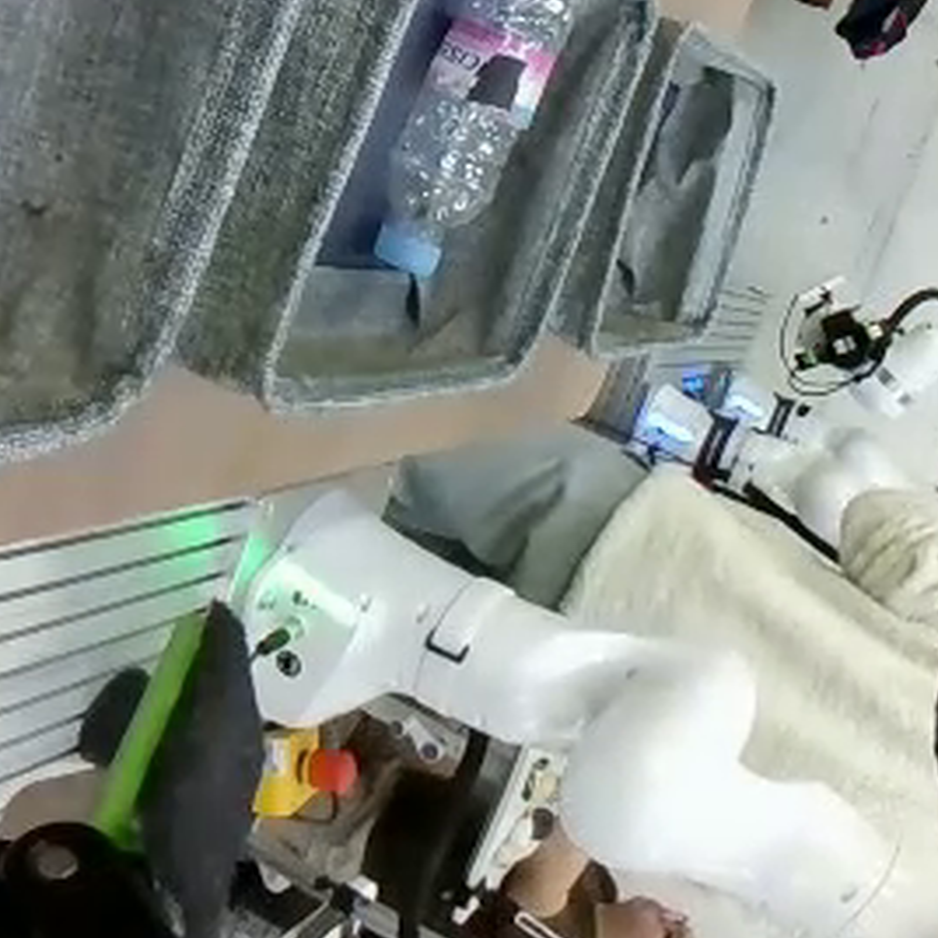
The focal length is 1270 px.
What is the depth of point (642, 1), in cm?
64.6
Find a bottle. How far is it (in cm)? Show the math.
Pixel: (502, 43)
Edge pixels: (423, 90), (520, 131)
Size in pixels = √((520 - 423)² + (131 - 90)²) = 105 px
Actual size ≈ 5.0 cm
Depth = focal length · actual size / size in pixels = 1270 · 5.0 / 105 = 60.5 cm
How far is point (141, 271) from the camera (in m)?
0.353
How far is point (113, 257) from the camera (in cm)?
35.8
